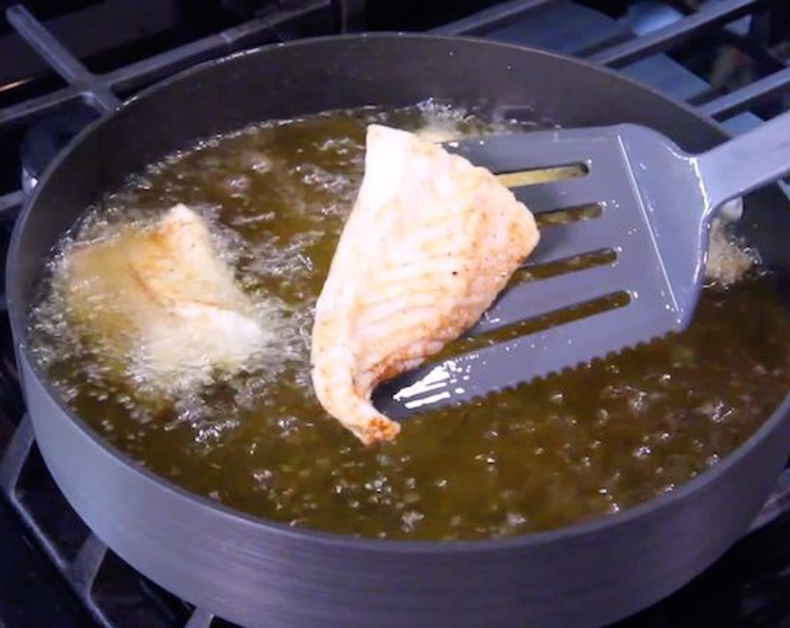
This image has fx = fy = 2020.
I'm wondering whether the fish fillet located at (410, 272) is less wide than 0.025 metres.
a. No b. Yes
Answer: a
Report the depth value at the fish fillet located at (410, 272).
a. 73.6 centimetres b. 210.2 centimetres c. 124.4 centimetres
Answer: a
